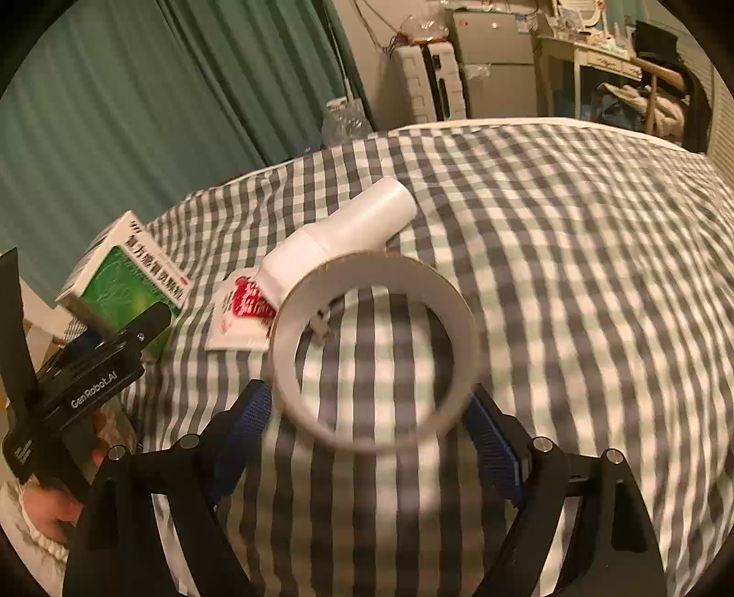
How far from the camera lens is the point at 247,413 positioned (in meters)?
0.09

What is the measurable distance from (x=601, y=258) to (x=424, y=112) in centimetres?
138.4

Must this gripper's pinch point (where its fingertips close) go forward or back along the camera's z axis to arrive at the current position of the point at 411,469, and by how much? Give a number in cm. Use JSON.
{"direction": "back", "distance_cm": 2.5}

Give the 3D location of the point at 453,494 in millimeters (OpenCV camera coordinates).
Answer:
(36, 77, 94)

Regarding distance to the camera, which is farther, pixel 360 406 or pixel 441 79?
pixel 441 79

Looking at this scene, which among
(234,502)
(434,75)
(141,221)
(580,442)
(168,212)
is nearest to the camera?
(580,442)

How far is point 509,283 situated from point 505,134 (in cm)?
14.4

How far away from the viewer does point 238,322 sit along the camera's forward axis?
0.16m

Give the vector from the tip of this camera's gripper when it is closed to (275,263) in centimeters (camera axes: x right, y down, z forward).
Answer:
(-4.7, -5.8, 0.5)

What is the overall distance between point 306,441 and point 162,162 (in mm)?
1425

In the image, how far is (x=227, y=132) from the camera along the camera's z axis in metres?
1.45

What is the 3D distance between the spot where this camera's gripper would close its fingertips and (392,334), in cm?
2.8

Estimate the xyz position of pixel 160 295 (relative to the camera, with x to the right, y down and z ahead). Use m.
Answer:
(-0.158, -0.010, 0.174)

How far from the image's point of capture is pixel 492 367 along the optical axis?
116 millimetres

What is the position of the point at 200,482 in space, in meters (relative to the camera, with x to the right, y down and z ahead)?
(-0.044, 0.047, 0.055)

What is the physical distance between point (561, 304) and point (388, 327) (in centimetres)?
9.1

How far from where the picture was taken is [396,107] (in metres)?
1.41

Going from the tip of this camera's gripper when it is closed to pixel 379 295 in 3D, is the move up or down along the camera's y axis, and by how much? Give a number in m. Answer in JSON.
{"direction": "up", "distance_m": 0.043}

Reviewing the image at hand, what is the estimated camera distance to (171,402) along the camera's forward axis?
0.510ft

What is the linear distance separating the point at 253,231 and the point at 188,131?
5.332 feet

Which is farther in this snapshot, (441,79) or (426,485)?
(441,79)

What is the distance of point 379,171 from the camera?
197 millimetres

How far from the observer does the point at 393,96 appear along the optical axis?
135.6cm

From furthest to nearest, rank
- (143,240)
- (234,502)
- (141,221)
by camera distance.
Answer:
1. (141,221)
2. (143,240)
3. (234,502)

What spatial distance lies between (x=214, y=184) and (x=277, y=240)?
164.8 centimetres

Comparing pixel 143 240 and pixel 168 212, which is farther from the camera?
pixel 168 212

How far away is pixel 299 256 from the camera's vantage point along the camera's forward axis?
0.446ft
